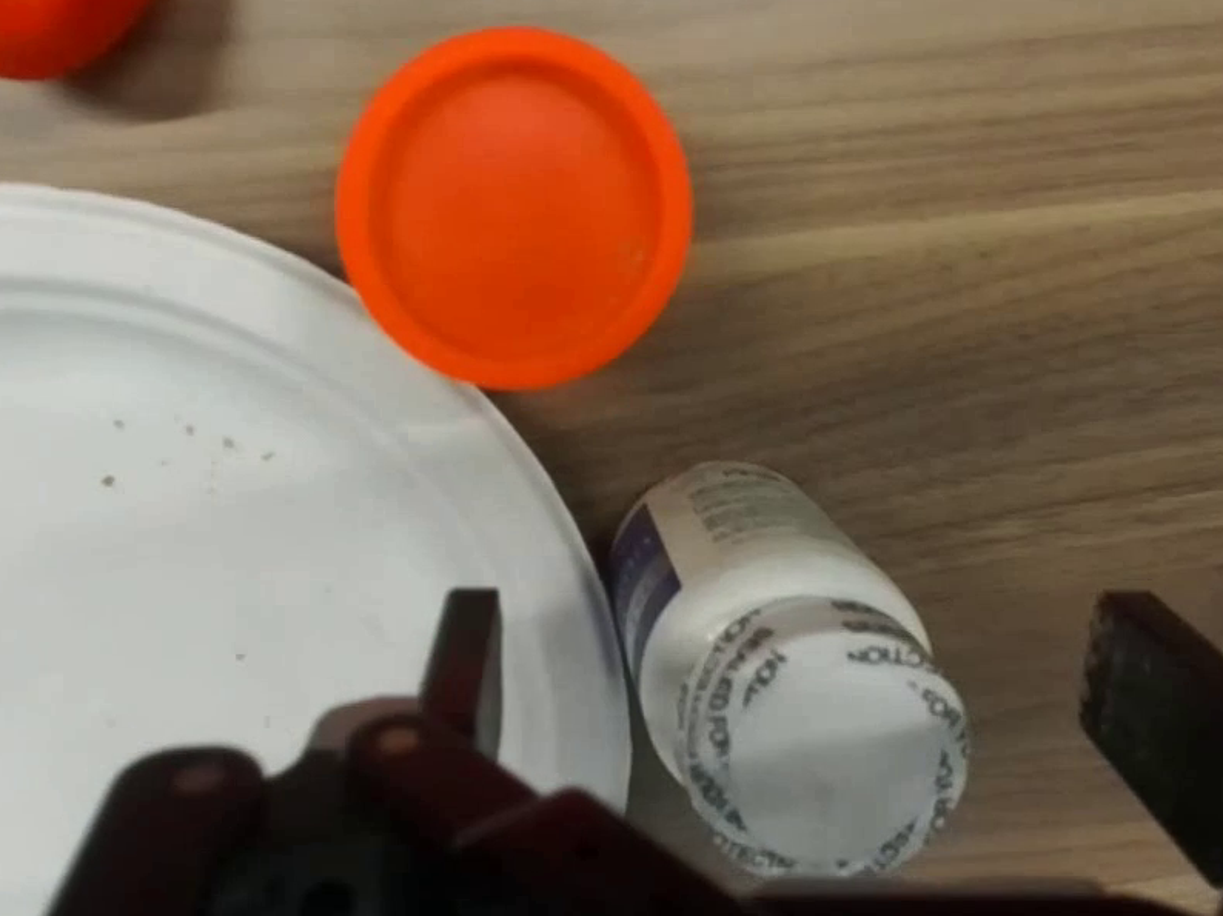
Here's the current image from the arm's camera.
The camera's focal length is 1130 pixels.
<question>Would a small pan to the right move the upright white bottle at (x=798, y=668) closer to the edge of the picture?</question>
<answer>No</answer>
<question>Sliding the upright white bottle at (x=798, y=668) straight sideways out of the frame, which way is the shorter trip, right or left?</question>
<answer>Right</answer>
